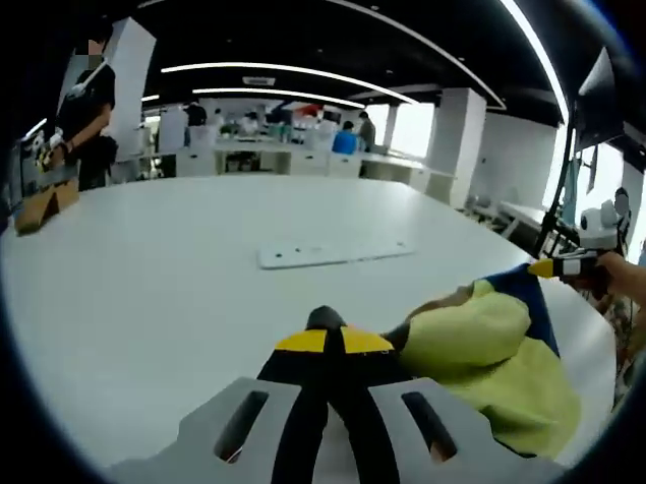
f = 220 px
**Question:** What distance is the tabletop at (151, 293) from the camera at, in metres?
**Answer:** 0.198 metres

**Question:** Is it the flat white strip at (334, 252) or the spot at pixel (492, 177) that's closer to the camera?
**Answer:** the flat white strip at (334, 252)

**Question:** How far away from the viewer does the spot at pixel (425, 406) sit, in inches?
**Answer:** 1.8 inches

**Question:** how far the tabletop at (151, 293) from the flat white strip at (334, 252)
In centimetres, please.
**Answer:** 27.5 centimetres

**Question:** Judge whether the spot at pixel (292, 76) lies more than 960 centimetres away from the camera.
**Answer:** no

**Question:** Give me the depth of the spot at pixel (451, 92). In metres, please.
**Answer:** 3.027 metres

